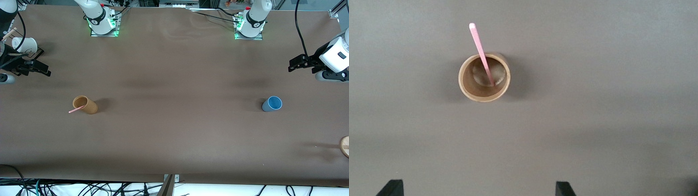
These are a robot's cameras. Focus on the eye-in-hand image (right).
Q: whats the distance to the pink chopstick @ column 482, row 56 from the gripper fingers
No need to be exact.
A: approx 26 centimeters
